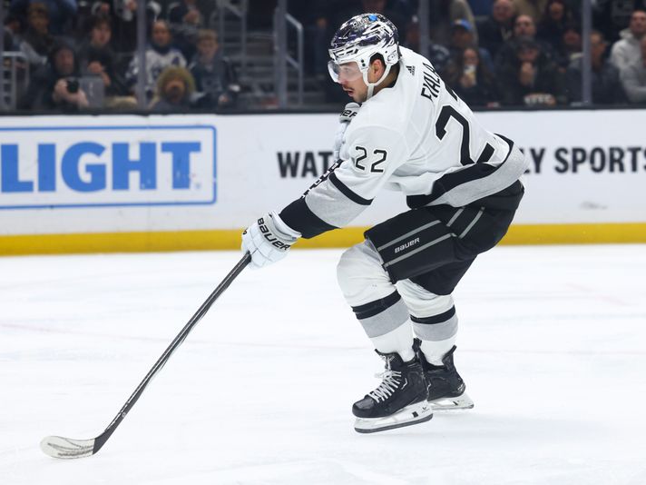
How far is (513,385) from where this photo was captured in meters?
7.13

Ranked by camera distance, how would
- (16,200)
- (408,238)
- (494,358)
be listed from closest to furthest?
(408,238) → (494,358) → (16,200)

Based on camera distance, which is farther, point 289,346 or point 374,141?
point 289,346

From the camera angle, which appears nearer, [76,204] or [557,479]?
[557,479]

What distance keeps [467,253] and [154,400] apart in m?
1.07

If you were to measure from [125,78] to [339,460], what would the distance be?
30.5ft

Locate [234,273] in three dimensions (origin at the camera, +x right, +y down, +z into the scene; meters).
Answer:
(-0.22, 0.08, 5.96)

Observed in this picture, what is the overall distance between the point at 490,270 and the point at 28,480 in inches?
302

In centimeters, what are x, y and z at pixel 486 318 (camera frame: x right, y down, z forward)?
(66, 31, 966)

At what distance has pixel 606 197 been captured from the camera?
15117 mm

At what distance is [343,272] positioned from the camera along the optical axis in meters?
6.06

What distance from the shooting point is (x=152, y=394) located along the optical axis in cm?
692

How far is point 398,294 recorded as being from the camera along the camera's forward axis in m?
6.19

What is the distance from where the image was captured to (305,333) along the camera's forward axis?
905 cm

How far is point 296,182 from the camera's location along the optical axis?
14767 mm

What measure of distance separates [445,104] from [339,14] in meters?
8.87

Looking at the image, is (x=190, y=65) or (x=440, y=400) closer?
(x=440, y=400)

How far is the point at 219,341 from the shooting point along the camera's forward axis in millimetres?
8728

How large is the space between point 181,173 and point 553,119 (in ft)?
7.94

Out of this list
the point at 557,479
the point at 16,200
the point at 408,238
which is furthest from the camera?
the point at 16,200

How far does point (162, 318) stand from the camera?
9839 millimetres

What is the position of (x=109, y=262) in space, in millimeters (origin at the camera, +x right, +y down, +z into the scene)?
(-1221, 112, 13662)

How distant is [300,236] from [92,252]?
8.64 metres
